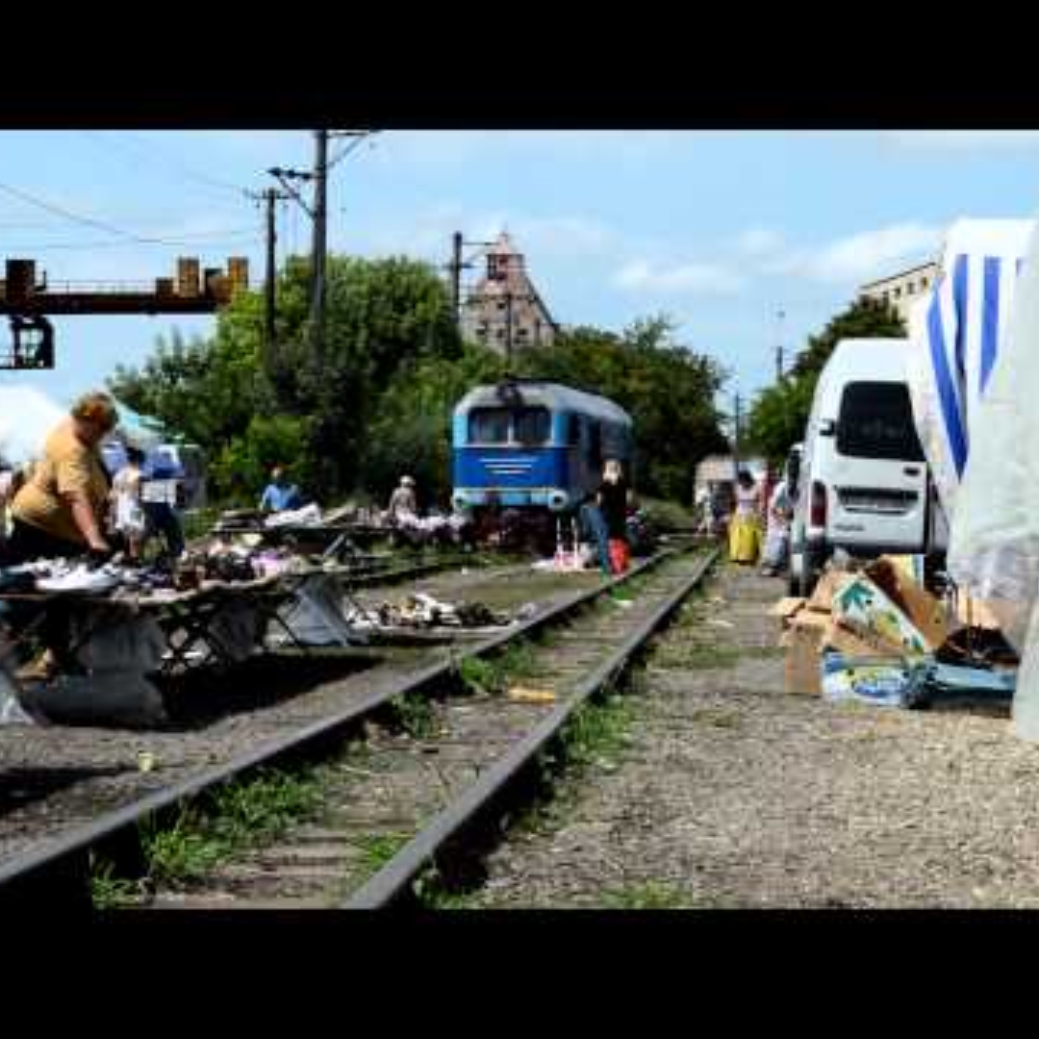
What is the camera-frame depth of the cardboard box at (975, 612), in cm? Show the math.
Edges: (952, 619), (997, 619)
Physical size parallel to the image plane ≈ 28.9 cm
Size in the image = 997 − 952 = 45 px
Focal length ≈ 2140 px
Distance = focal length × physical size ÷ size in the image = 2140 × 28.9 ÷ 45 = 1374.4 cm
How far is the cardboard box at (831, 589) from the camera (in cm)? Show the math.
Edges: (841, 568), (814, 609)
Physical size parallel to the image plane ≈ 33.4 cm
Size in the image = √((841 − 814)² + (609 − 568)²) = 49 px
Distance = focal length × physical size ÷ size in the image = 2140 × 33.4 ÷ 49 = 1458.7 cm
